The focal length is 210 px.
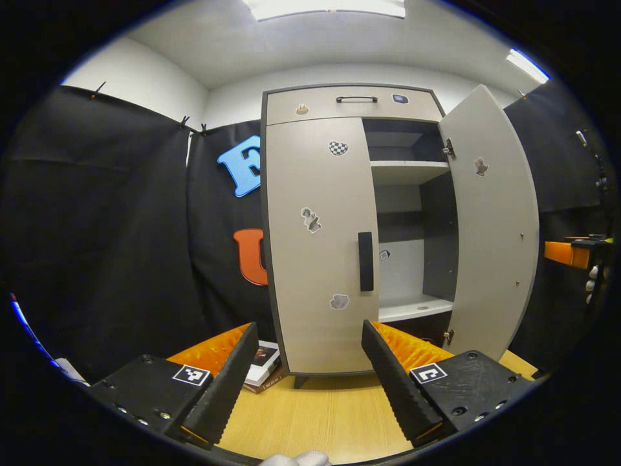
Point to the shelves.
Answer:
(409,171)

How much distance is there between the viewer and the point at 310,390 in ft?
1.714

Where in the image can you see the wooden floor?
[323, 415]

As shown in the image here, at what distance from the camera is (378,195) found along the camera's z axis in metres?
0.731

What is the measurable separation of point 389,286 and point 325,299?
0.385m

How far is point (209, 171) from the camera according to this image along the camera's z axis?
3.330 ft

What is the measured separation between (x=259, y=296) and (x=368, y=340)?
987 mm

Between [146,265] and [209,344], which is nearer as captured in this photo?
[209,344]

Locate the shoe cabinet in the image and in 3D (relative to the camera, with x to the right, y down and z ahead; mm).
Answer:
(354, 226), at (102, -16, 468)

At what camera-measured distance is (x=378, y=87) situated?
45.9 centimetres

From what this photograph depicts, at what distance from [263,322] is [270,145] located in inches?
39.30

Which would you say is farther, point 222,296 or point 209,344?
point 222,296

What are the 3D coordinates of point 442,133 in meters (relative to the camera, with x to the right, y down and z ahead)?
(0.370, -0.321, 0.434)

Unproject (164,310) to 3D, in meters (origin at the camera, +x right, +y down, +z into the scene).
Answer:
(-0.663, 0.393, 0.704)

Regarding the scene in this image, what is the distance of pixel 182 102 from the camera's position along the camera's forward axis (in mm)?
1111

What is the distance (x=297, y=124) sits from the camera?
1.570 feet

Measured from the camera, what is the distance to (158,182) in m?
0.748

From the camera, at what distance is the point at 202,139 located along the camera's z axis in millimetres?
1004

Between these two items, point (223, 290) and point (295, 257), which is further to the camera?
point (223, 290)

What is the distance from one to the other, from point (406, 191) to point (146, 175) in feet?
3.649
